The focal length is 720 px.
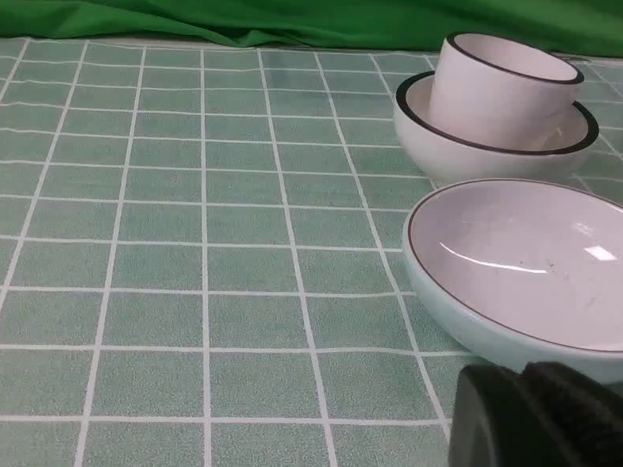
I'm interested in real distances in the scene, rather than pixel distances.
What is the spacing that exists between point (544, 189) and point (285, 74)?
0.810 ft

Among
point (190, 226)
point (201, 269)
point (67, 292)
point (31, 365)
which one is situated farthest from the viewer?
point (190, 226)

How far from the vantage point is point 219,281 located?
1.120 ft

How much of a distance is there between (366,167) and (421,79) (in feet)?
0.20

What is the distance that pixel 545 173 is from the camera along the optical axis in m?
0.40

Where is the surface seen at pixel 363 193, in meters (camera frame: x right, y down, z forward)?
(0.030, -0.024, 0.428)

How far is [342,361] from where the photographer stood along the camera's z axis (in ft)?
1.02

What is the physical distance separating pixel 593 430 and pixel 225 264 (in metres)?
0.27

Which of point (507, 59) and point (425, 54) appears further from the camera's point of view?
point (425, 54)

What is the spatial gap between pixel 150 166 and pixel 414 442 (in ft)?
0.75

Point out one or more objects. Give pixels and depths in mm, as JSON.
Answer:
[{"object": "pale blue bowl", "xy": [551, 267], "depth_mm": 389}]

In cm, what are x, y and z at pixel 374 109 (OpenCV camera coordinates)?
(4.5, -9.0, 52.8)

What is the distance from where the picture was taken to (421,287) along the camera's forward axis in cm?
31.1

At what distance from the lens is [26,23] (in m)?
0.54

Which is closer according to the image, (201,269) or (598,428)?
(598,428)

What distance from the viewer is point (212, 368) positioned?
295 millimetres

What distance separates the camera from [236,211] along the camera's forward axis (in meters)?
0.39

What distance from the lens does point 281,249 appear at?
37.1 cm
